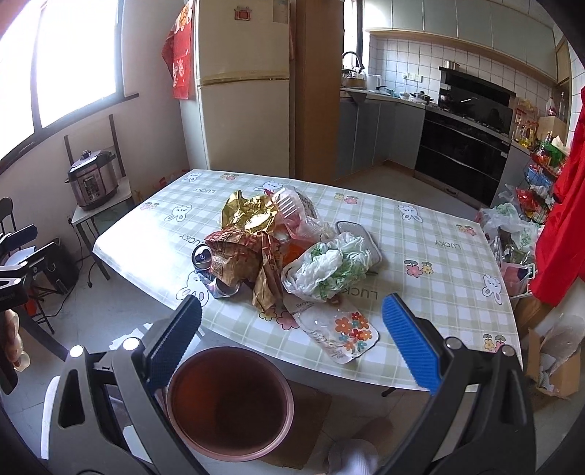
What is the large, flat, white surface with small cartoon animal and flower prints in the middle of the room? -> It is a table with a printed top or cover.
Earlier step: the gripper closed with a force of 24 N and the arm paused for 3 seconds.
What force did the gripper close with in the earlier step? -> 24 N
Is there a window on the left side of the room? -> Yes, there is.
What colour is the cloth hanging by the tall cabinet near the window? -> The hanging cloth is red.
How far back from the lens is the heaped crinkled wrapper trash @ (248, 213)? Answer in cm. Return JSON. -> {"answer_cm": 48.2}
